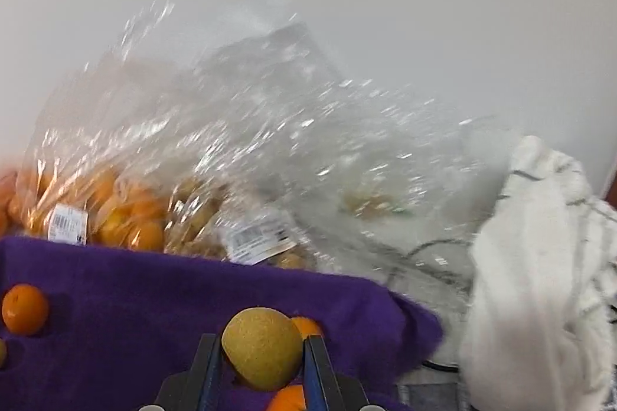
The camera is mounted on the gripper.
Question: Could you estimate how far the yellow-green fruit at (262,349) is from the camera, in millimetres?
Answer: 107 mm

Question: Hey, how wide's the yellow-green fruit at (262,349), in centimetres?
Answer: 2.4 cm

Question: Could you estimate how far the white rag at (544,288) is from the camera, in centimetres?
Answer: 17.1 cm

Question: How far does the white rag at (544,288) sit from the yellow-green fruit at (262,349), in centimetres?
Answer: 18.3 cm

